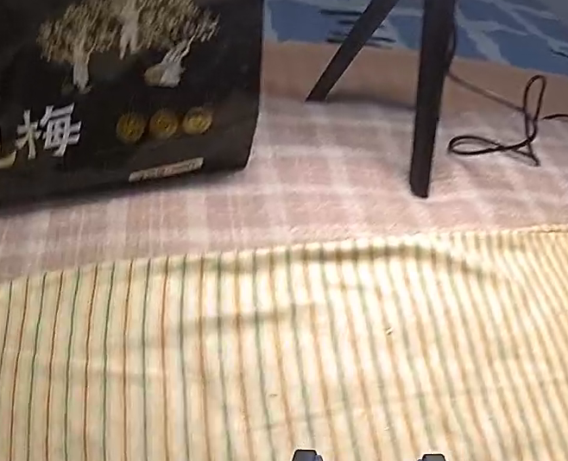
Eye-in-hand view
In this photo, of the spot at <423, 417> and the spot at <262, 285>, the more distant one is the spot at <262, 285>.
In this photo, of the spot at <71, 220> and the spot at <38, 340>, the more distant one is the spot at <71, 220>.
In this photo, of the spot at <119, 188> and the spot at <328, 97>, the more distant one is the spot at <328, 97>.
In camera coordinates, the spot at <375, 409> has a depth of 23 centimetres.
